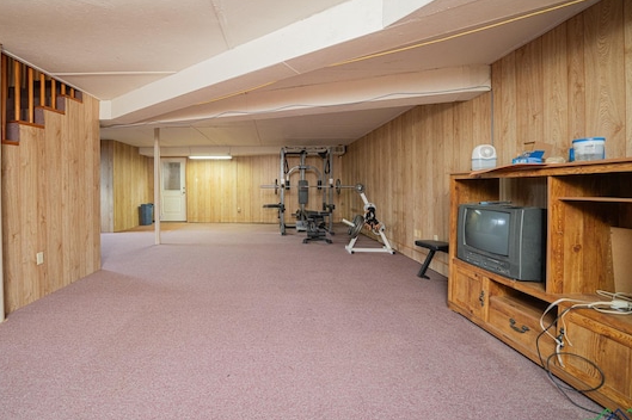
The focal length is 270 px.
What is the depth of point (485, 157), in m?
2.113
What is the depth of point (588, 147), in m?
1.453
